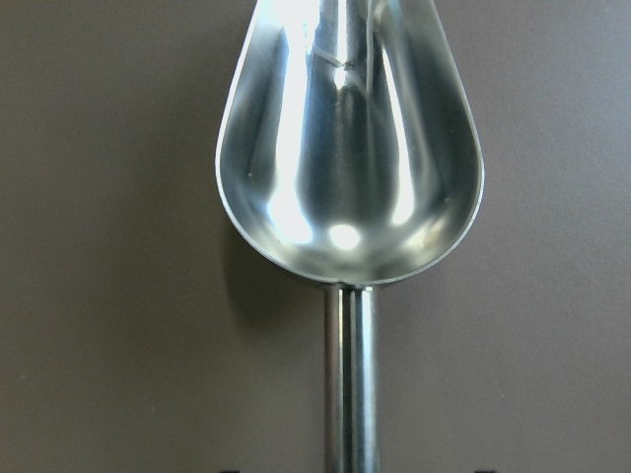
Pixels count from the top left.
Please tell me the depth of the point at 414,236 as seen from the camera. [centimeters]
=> About 17.4 cm from the camera.
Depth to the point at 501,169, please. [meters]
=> About 0.211 m.
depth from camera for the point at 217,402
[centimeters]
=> I'd estimate 19.2 cm.
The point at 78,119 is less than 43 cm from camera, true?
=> yep
